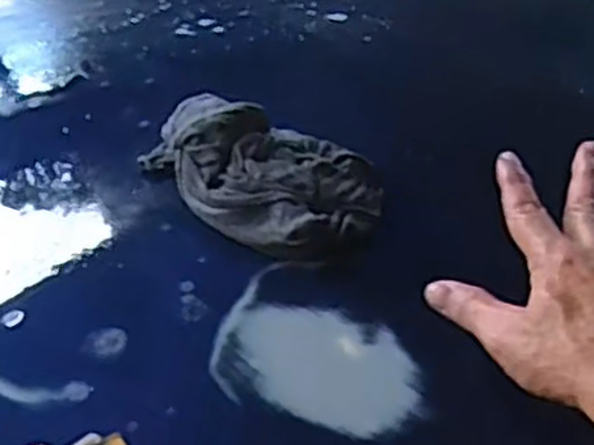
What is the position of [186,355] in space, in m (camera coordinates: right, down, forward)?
(-0.067, 0.080, 0.529)

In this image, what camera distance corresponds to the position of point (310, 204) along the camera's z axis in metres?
0.607

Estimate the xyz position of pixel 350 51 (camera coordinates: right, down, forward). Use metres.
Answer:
(0.055, -0.175, 0.888)

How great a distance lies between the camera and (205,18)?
37.59 inches

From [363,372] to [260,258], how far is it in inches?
4.67

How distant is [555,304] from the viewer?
1.477ft

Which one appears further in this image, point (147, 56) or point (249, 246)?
point (147, 56)

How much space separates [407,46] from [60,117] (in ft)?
1.183

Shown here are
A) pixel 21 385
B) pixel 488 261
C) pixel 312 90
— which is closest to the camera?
pixel 21 385

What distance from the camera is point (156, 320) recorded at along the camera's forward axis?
0.553 metres

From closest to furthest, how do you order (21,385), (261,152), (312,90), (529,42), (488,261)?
(21,385) < (488,261) < (261,152) < (312,90) < (529,42)

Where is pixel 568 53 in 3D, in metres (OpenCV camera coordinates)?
(0.277, -0.174, 0.892)

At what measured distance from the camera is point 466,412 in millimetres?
492

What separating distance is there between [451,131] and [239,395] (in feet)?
1.141

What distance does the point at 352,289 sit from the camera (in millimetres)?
570

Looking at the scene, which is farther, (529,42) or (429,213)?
(529,42)

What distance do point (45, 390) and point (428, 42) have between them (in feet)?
1.872

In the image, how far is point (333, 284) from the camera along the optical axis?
574 mm

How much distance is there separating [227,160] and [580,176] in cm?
24.3

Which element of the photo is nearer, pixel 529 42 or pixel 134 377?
pixel 134 377

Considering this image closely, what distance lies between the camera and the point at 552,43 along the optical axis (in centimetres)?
91.5

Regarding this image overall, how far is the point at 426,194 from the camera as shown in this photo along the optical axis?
0.656m
